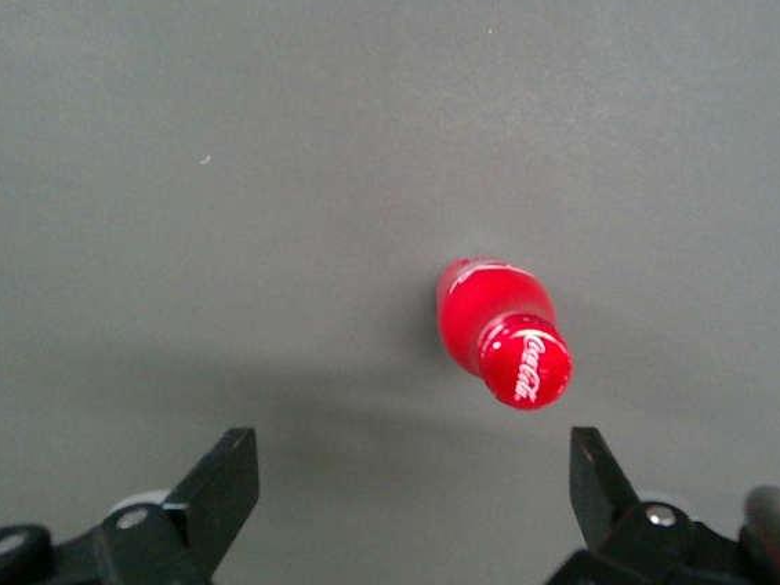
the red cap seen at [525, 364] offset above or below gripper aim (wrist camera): 25 mm up
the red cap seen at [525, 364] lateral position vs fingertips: 32 mm to the right
